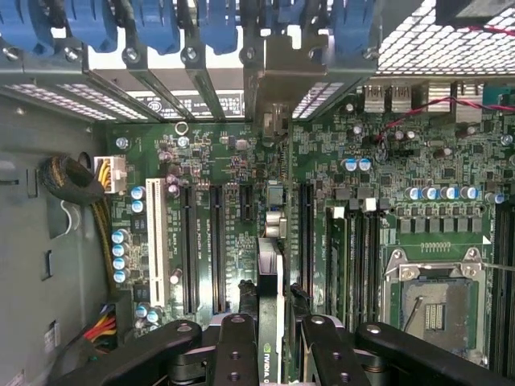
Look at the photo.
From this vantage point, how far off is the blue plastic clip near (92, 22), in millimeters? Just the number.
95
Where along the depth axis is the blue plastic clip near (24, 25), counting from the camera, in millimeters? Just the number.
94
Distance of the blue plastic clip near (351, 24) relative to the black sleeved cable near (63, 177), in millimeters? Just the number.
146
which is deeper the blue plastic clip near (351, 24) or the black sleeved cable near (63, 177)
black sleeved cable
